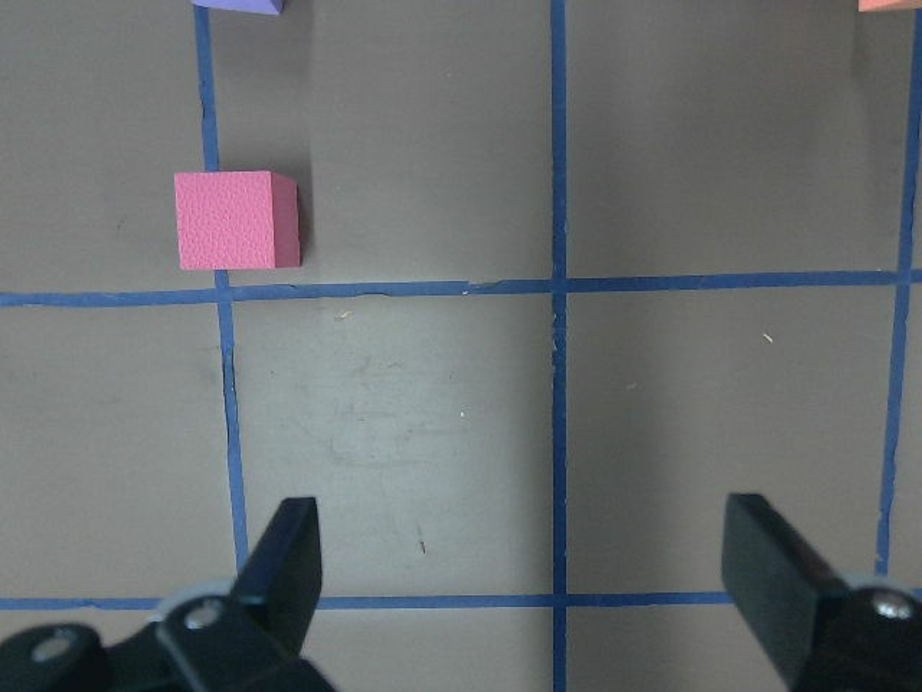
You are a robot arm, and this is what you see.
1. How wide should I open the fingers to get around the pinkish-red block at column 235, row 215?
Maybe 7.5cm.
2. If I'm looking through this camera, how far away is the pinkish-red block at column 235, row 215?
41.6cm.
